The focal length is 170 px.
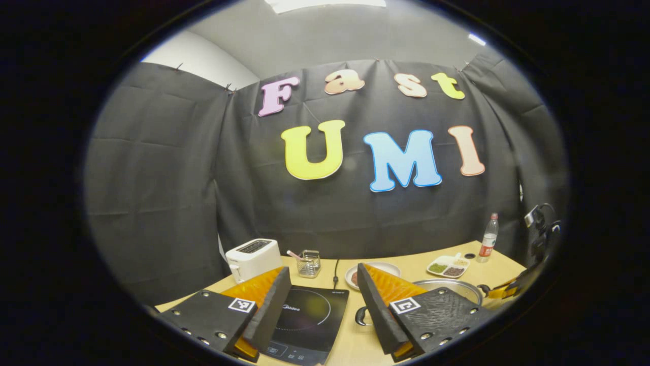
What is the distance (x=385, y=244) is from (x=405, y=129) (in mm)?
681

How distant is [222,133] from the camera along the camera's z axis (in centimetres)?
95.1

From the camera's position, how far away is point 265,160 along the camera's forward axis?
866mm

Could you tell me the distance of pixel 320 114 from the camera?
82.7cm

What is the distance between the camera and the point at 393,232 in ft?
2.36

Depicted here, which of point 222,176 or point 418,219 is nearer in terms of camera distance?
point 418,219

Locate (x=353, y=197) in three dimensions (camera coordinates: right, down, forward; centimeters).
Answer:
(13.9, 6.8, 77.2)

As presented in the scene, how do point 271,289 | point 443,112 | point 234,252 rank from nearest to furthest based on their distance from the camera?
point 271,289 < point 234,252 < point 443,112

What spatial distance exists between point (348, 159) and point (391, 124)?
32.5 cm

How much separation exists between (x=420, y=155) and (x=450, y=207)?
344 millimetres

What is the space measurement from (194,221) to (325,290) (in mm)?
823

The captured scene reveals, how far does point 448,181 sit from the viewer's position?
66.1 centimetres

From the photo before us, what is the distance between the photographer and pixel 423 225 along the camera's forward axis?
68.3 centimetres

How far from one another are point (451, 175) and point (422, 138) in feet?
0.89

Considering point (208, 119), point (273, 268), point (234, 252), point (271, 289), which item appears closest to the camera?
point (271, 289)

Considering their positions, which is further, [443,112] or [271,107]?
[271,107]

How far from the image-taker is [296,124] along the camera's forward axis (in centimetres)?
84.8

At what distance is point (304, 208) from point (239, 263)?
17.85 inches

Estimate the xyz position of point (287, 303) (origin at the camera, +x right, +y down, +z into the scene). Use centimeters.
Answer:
(-10.7, 38.4, 34.0)

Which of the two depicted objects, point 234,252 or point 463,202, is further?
point 463,202

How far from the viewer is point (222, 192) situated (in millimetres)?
904

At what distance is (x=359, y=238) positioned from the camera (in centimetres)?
75.5

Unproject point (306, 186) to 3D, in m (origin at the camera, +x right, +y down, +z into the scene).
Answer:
(-0.090, 0.007, 0.813)
